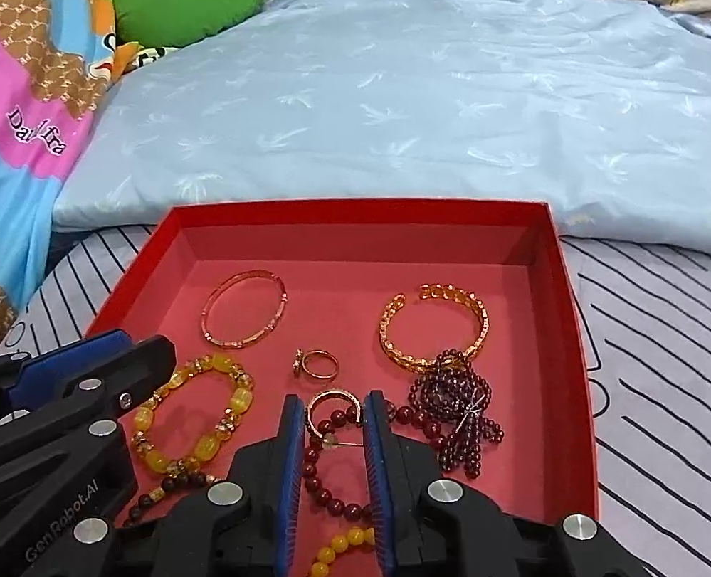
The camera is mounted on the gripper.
### Hey, which is nearer the camera, the point at [630, 293] or the point at [58, 72]?
the point at [630, 293]

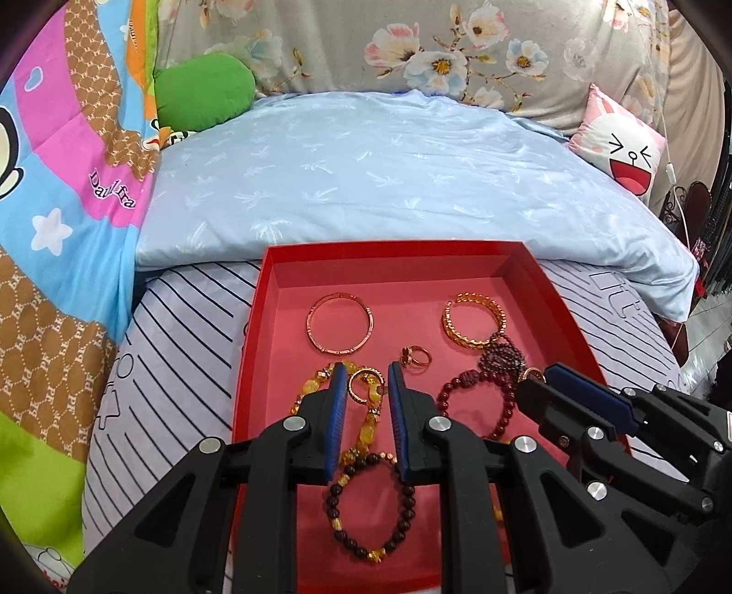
### Hey, which is nearer the camera, the point at [449, 115] or the point at [169, 238]?
the point at [169, 238]

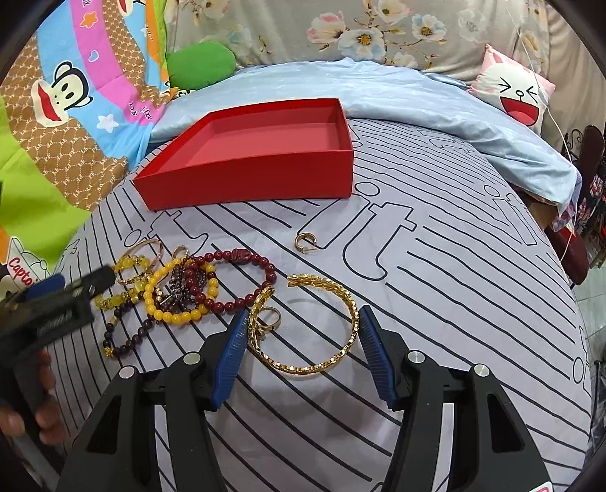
### Hey, which is nearer the camera, the point at [322, 329] or the point at [176, 266]?
the point at [322, 329]

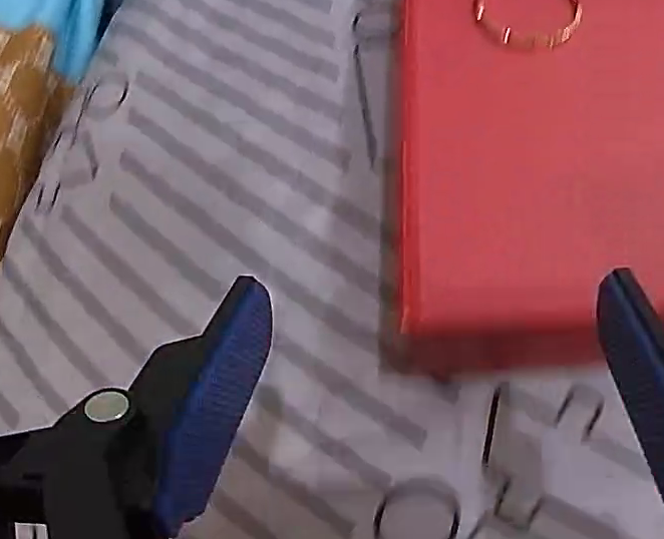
### Hey, which is nearer the camera, the point at [531, 432] or the point at [320, 326]?
the point at [531, 432]

